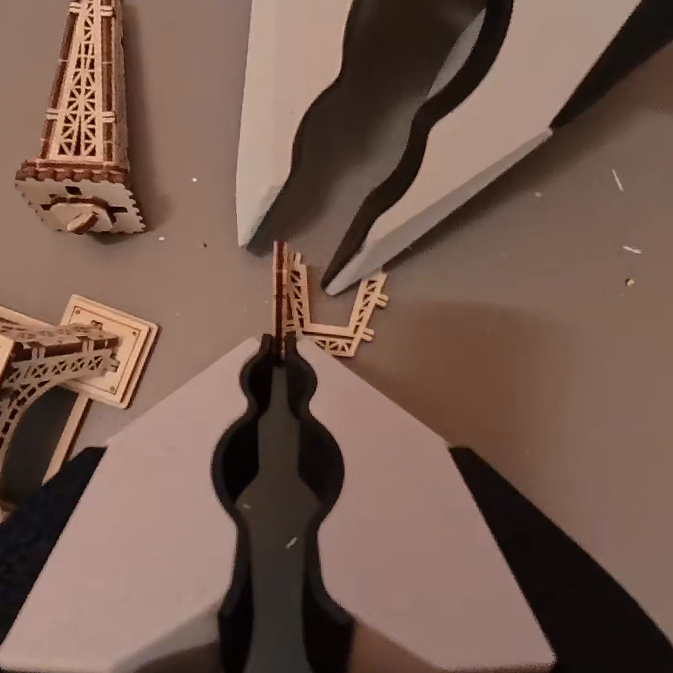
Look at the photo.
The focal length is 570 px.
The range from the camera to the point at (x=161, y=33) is 176 millimetres.
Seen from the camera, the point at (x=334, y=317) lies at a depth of 166 millimetres.
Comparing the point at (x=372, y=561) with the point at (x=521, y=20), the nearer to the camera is the point at (x=372, y=561).
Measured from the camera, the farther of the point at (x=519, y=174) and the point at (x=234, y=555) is the point at (x=519, y=174).
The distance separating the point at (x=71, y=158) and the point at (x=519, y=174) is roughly 125 millimetres.
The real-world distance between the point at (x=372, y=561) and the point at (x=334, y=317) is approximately 98 millimetres.
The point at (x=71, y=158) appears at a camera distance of 141 millimetres.
